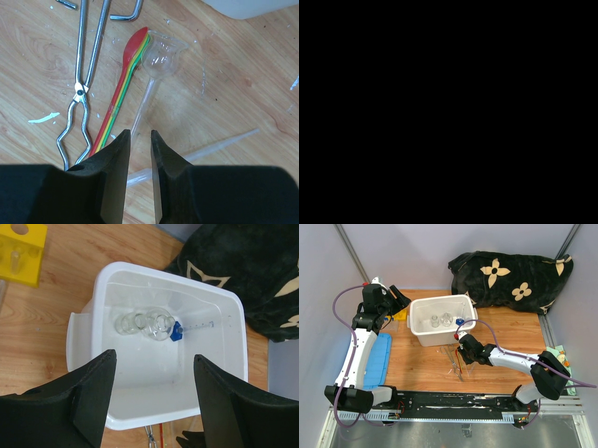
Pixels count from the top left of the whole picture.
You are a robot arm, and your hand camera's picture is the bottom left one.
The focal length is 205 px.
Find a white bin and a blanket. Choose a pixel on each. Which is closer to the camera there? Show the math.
White bin: at (157, 418), depth ~ 29.5 cm
Blanket: at (256, 271), depth ~ 46.3 cm
Compare the depths: 29.5 < 46.3
Answer: white bin
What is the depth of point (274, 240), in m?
0.408
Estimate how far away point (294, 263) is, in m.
0.442
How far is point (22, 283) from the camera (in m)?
0.368
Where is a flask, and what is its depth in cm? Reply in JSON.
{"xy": [160, 324], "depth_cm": 45.7}
